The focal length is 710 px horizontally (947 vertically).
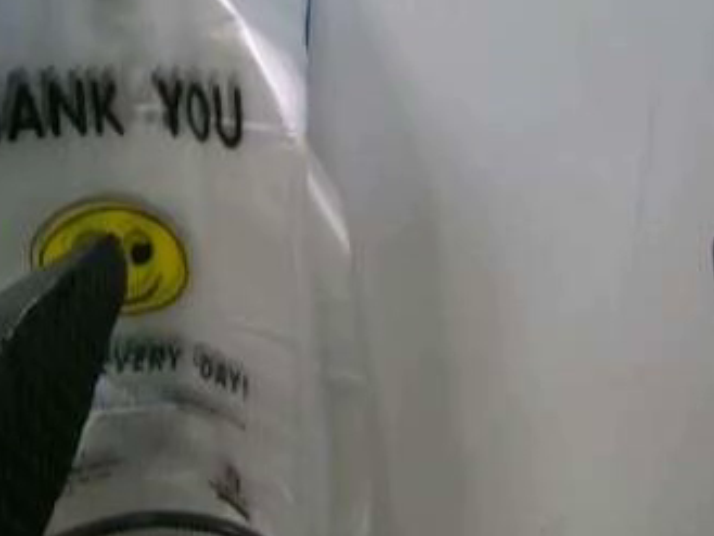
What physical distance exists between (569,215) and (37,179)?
38.4cm

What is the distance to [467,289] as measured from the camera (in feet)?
1.784

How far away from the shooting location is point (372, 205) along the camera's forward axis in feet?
1.722

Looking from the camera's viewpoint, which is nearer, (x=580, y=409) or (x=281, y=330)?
(x=281, y=330)

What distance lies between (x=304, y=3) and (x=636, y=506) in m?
0.413

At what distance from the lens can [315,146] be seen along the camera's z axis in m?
0.512

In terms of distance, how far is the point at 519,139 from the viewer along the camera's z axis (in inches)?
20.34

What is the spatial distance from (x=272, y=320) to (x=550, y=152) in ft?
0.747

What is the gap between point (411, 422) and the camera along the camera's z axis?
569 mm

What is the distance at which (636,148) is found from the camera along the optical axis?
0.521 m

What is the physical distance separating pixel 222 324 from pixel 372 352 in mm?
131

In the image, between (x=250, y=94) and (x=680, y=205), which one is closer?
(x=250, y=94)

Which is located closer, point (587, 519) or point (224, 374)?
point (224, 374)

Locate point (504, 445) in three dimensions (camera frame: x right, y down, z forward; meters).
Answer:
(0.119, 0.108, 0.577)

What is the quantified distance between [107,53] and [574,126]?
0.332 m

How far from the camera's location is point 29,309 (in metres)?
0.093

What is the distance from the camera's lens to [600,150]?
52.1 centimetres

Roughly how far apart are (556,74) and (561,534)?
0.290 meters

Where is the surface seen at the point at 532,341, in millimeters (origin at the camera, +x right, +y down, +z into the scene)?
(137, 43, 556)

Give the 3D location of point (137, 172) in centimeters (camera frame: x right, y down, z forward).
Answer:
(-15.2, -5.0, 48.2)

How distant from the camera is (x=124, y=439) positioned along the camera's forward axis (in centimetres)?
51.3
